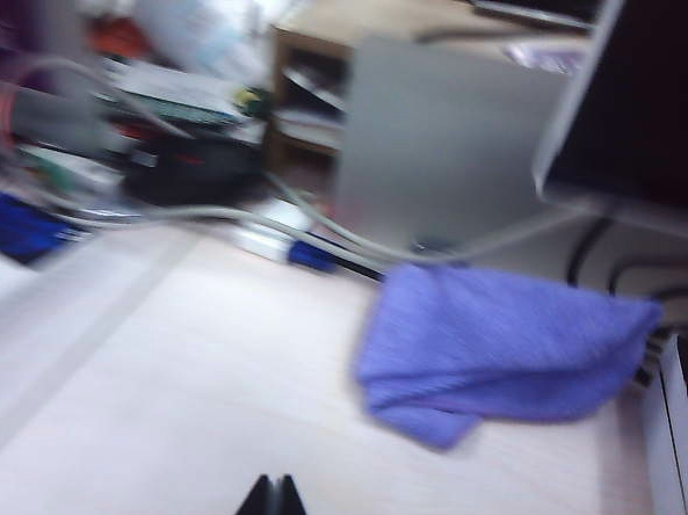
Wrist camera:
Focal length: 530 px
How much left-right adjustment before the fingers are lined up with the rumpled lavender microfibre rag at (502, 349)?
Right 4.1 inches.
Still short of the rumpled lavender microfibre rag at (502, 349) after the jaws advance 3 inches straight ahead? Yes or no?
Yes.
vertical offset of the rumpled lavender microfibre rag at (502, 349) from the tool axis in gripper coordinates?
Down 4.2 inches.
